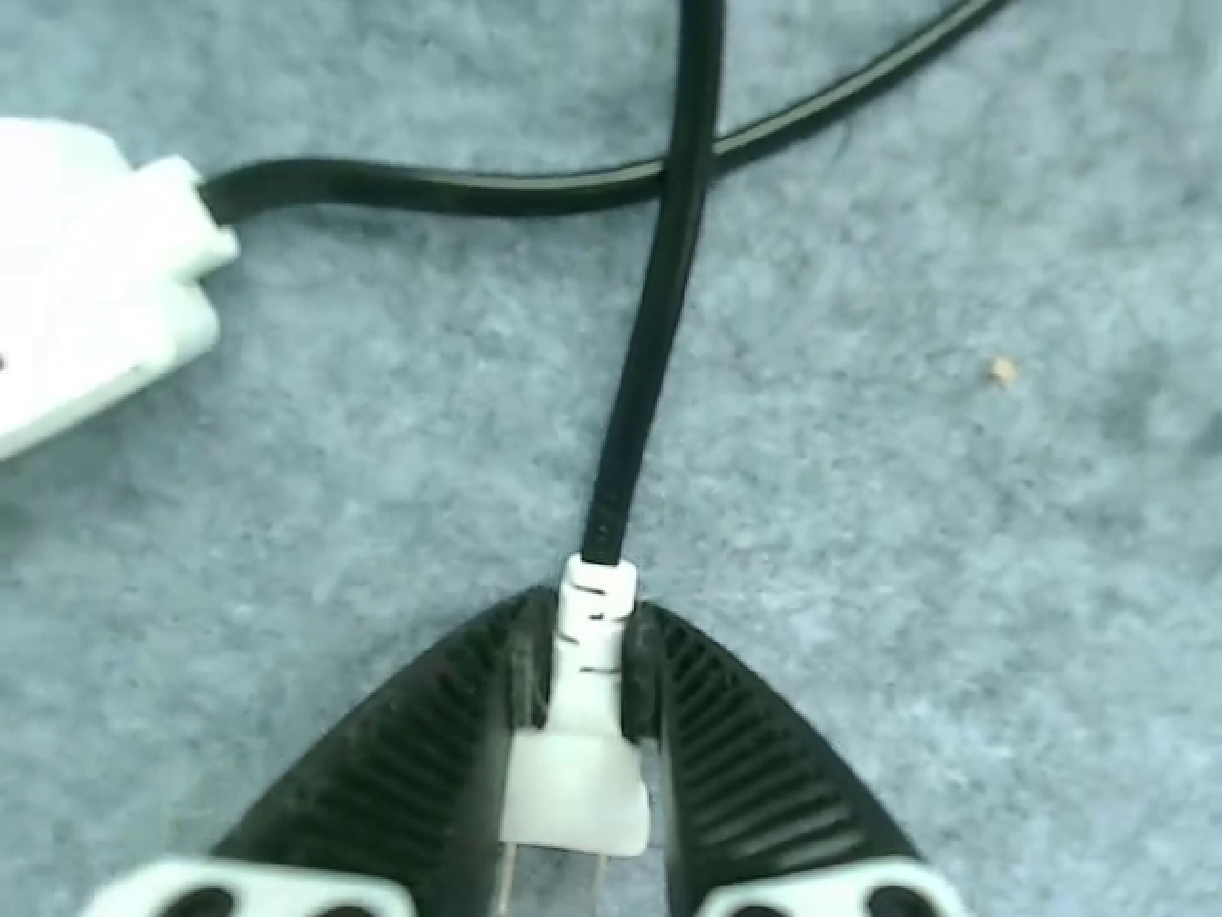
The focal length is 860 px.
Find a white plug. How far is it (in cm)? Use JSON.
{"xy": [575, 788], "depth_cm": 11.4}
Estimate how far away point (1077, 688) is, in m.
0.120
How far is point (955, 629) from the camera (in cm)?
11.8
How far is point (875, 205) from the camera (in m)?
0.099
